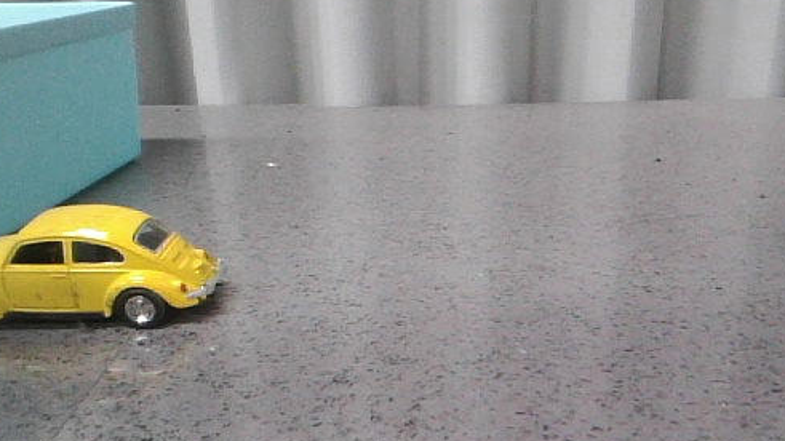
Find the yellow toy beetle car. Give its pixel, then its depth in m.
(79, 259), 0.301 m
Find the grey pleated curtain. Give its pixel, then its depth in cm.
(232, 7), 70.8 cm
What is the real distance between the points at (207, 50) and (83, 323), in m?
0.47
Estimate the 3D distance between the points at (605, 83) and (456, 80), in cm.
13.6
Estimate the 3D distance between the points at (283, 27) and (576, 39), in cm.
28.5
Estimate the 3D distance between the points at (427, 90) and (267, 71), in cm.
16.0
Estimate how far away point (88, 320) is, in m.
0.31
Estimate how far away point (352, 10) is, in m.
0.69
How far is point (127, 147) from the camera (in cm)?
52.3
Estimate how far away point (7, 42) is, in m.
0.38
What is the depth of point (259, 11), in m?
0.73
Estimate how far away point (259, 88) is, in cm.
74.9
